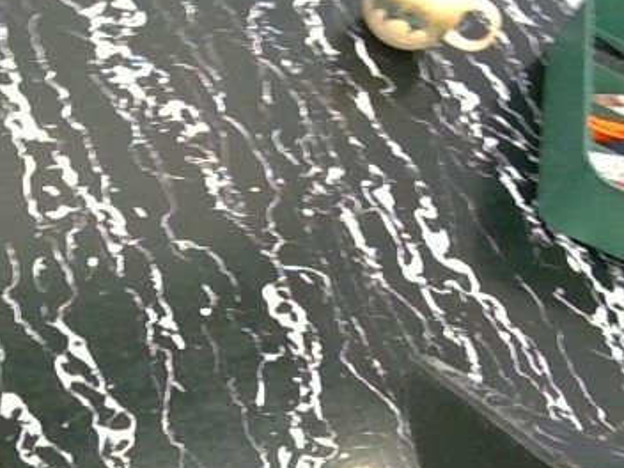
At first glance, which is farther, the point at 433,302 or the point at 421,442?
the point at 433,302

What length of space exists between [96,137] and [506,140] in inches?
16.27

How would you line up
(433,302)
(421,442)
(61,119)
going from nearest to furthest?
(421,442), (61,119), (433,302)

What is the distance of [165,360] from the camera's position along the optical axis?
0.472m

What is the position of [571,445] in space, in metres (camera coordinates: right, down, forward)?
(0.034, 0.028, 0.095)

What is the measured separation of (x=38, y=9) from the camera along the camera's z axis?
1.967ft

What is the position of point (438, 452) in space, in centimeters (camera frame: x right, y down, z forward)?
(2.3, 4.0, 12.8)

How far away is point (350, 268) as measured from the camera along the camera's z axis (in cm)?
57.4

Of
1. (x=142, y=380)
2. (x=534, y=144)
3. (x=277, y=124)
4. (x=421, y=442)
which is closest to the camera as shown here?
(x=421, y=442)

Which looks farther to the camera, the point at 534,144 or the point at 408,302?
the point at 534,144

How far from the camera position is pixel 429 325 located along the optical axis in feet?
1.887

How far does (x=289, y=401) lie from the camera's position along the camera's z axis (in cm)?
49.2

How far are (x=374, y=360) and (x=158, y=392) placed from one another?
0.171 meters

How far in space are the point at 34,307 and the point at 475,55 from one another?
55.7 centimetres

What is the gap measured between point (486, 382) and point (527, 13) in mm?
509

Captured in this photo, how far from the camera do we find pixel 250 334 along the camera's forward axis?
509 mm

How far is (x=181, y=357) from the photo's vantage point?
47.8cm

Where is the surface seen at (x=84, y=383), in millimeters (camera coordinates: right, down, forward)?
(-151, 100, 440)

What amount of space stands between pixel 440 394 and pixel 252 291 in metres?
0.406

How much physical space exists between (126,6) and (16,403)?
39.3 centimetres

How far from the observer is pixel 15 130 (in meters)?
0.524

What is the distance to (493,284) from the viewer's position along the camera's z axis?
0.625 meters

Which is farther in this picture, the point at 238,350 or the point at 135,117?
the point at 135,117
